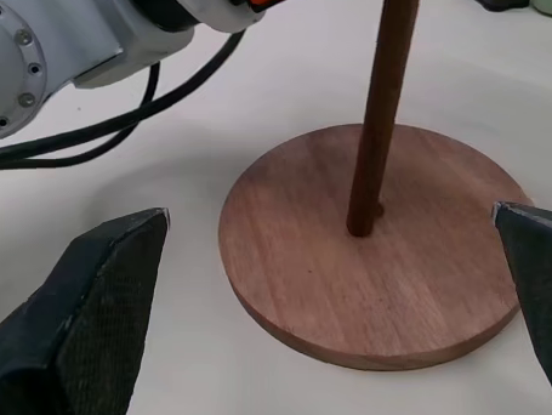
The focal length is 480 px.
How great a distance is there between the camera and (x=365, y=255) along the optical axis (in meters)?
0.196

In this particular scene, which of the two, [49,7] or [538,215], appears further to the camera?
[49,7]

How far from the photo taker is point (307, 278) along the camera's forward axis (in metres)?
0.192

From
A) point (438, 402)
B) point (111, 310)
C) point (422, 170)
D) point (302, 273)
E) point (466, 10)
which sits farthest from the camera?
point (466, 10)

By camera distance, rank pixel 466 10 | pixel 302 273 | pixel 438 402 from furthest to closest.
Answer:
pixel 466 10 → pixel 302 273 → pixel 438 402

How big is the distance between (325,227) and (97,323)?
149 millimetres

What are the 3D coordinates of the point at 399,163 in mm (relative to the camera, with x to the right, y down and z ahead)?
(61, -22, 233)

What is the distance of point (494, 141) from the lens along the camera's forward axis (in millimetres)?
248

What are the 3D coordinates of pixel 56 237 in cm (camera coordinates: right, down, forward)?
(-10.8, 1.5, 23.8)

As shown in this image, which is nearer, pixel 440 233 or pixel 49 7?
pixel 49 7

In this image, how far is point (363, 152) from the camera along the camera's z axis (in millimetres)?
185

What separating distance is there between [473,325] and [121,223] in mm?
132

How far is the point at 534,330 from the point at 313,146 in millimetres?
174

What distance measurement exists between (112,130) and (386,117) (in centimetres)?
12.3

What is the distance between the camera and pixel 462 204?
0.686 ft

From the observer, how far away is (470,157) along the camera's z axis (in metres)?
0.230

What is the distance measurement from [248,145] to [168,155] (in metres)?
0.046

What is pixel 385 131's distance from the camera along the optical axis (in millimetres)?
175

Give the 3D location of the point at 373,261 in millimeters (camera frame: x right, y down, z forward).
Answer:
(39, 22, 193)

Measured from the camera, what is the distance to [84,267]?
0.232ft

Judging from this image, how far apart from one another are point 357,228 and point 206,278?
0.224ft

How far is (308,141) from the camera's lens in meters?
0.254

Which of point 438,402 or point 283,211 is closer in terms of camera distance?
point 438,402
